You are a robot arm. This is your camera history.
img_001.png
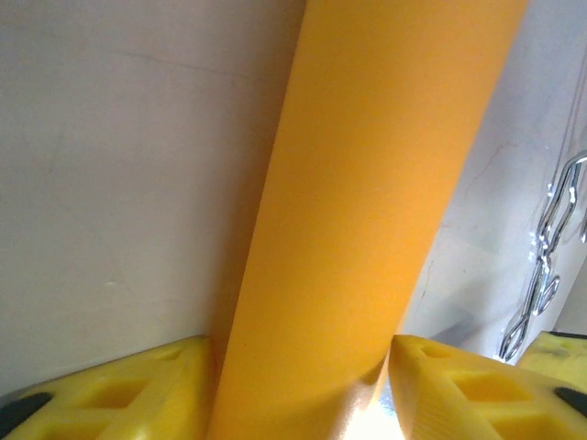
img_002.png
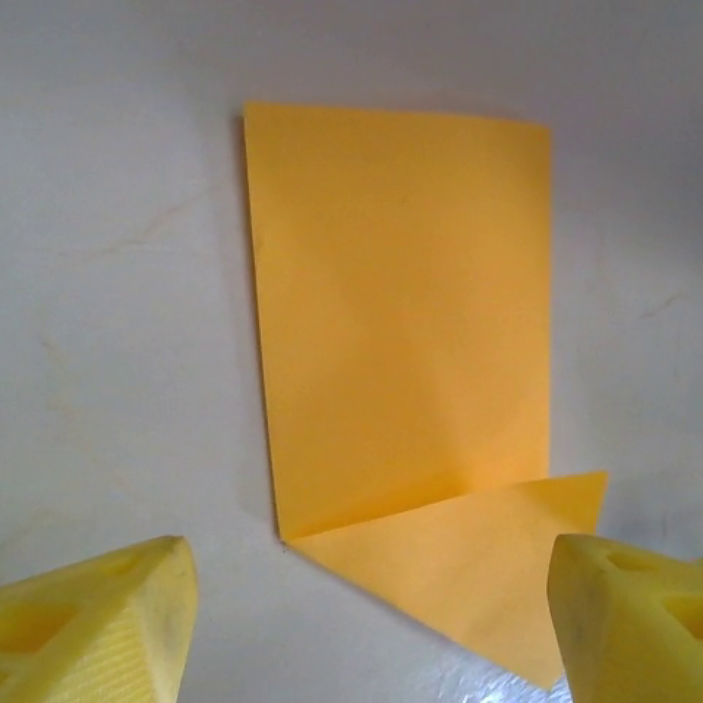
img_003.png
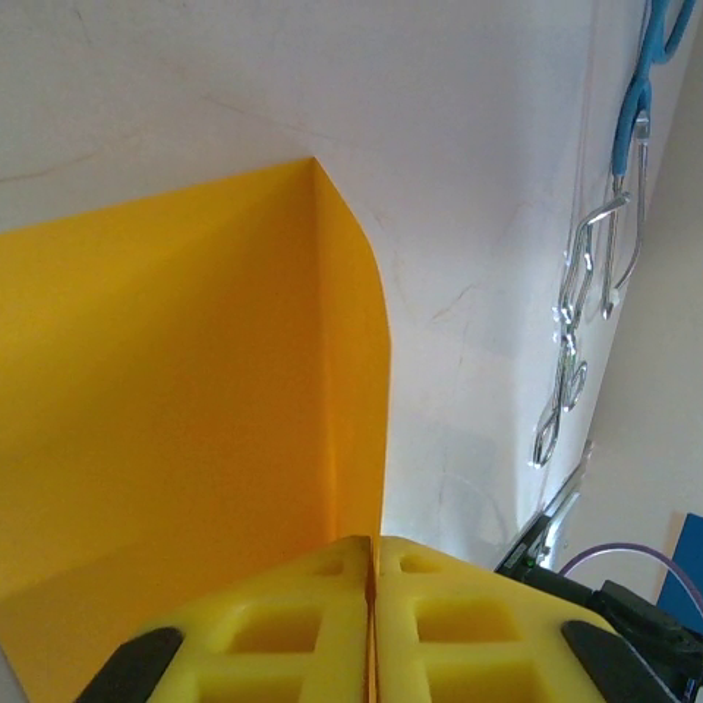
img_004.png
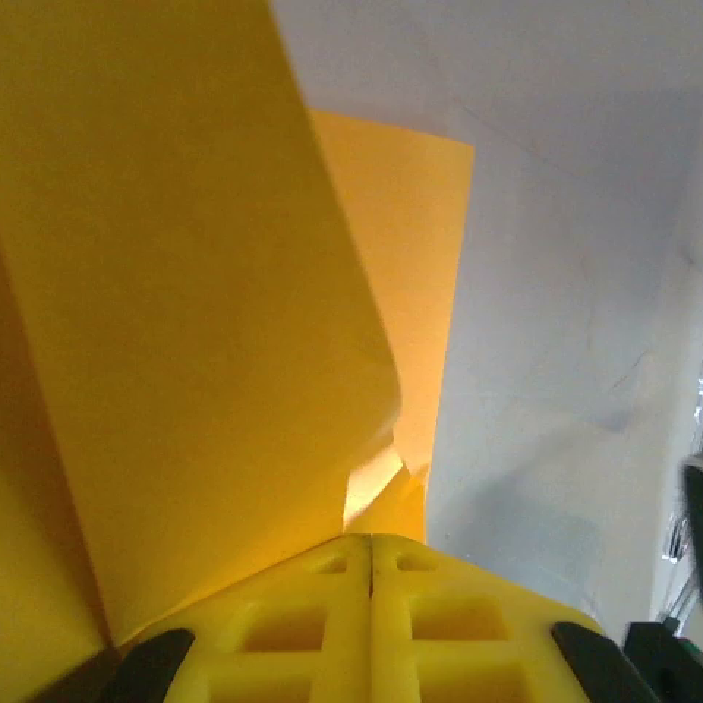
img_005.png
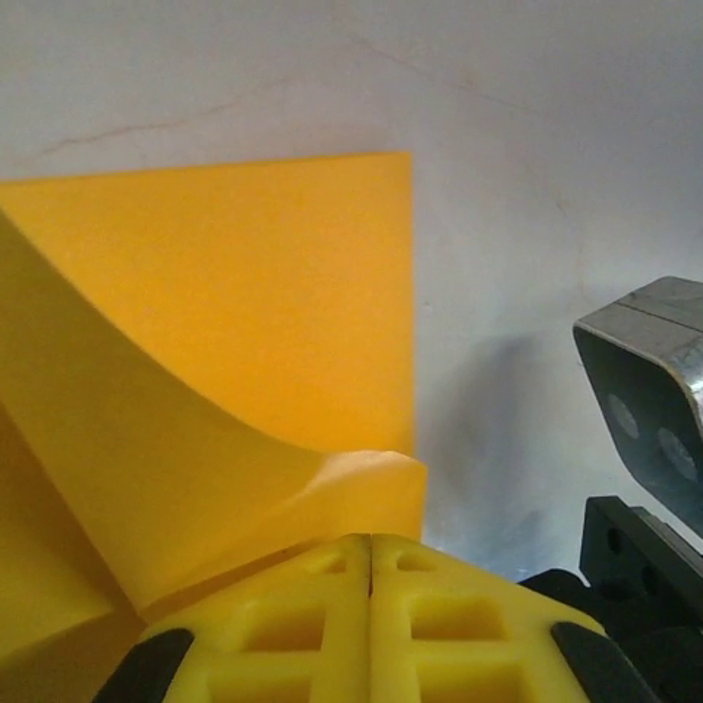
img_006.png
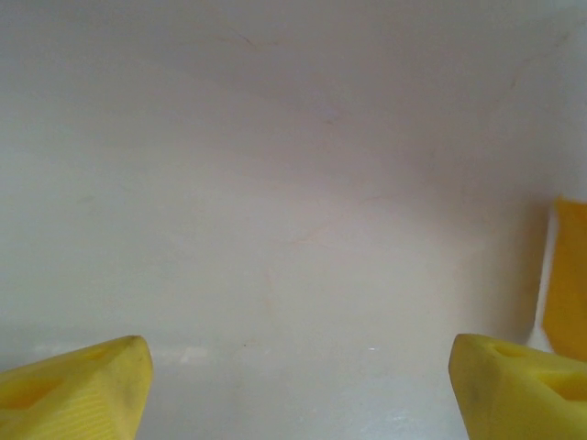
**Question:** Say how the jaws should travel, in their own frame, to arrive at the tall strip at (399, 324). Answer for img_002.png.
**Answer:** 0.8 cm right, 1.2 cm up and 7.2 cm forward.

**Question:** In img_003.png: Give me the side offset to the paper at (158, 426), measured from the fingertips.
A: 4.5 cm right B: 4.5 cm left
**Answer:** B

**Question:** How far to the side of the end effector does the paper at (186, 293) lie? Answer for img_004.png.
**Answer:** 1.9 cm left.

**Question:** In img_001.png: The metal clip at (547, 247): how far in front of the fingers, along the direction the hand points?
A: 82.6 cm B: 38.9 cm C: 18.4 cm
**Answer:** C

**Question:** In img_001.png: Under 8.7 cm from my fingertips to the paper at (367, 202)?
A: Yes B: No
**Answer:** A

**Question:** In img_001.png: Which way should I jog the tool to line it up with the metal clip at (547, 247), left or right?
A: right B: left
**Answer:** A

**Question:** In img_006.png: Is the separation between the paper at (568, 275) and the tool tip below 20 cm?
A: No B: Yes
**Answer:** A

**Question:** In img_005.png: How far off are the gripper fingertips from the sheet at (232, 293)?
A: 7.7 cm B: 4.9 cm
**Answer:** B

